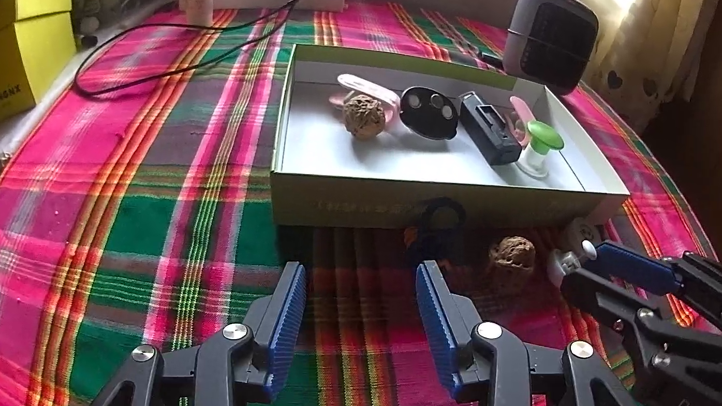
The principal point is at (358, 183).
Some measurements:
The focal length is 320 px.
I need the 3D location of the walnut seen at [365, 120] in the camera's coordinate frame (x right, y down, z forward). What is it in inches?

(0.1, -1.6, 7.6)

